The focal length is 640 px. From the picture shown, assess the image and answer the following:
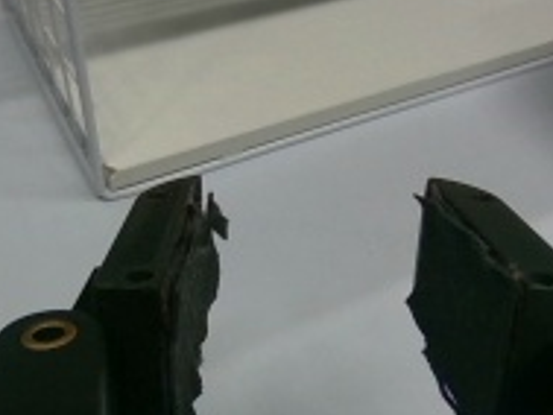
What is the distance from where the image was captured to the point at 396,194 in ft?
0.858

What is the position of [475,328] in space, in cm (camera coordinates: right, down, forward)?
(2.7, 1.6, 8.7)

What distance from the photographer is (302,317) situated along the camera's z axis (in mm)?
217

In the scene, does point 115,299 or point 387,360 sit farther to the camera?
point 387,360

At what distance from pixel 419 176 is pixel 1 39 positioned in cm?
22.1

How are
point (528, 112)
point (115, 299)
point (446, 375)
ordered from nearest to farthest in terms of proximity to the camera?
point (115, 299) < point (446, 375) < point (528, 112)

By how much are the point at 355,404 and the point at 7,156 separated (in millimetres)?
173

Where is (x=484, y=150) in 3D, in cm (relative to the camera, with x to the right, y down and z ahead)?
(9.2, -2.5, 28.5)

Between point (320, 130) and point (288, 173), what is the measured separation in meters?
0.029

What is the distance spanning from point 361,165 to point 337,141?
0.057ft

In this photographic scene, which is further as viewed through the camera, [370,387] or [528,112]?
[528,112]

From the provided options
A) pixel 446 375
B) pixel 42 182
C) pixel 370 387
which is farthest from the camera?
pixel 42 182

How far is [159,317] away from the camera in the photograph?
7.6 cm

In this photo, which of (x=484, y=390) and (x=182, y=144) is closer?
(x=484, y=390)

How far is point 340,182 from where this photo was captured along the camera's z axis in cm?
26.4

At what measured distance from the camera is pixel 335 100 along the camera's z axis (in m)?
0.283

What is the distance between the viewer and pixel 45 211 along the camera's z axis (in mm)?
242

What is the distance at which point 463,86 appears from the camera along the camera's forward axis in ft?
1.027

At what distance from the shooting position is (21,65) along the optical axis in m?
0.307

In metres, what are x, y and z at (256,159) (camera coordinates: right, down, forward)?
(-0.009, -0.020, 0.271)

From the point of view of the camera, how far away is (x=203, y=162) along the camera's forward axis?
10.32 inches
